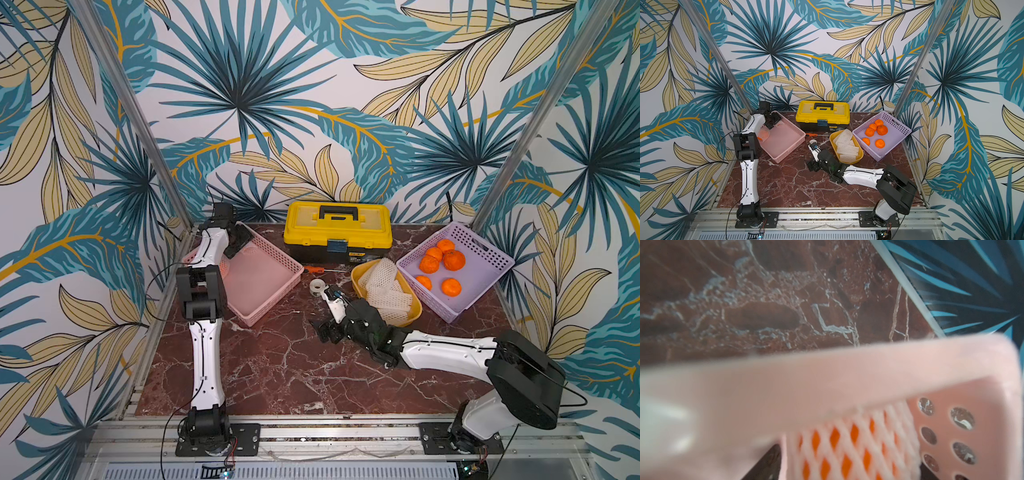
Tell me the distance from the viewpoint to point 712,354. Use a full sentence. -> From the lens, point 712,354 is about 8.7 cm away.
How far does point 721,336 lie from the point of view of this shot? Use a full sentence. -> The range from the camera to point 721,336 is 8.8 cm.
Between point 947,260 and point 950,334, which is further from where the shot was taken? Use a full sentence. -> For point 950,334 versus point 947,260, the deeper object is point 950,334.
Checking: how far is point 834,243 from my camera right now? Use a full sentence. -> In this image, the depth of point 834,243 is roughly 11.2 cm.
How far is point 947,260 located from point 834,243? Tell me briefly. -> Straight-line distance, point 947,260 to point 834,243: 9.5 cm.
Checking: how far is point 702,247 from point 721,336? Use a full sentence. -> The real-world distance between point 702,247 and point 721,336 is approximately 4.5 cm.
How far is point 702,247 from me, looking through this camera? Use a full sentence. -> The distance from the camera to point 702,247 is 8.5 cm.
